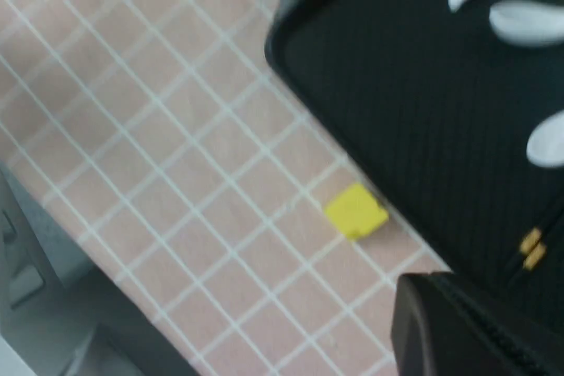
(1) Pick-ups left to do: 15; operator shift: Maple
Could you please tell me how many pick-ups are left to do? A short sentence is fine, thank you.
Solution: There are 15 pick-ups left to do.
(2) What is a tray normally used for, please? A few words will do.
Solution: Holding or carrying items
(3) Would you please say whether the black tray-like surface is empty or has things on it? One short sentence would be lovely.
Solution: It has a few things on it.
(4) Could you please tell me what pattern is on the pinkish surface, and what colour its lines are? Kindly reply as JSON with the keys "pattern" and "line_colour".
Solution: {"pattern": "grid", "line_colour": "white"}
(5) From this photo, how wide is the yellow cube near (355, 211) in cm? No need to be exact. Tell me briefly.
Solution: My estimate is 4 cm.
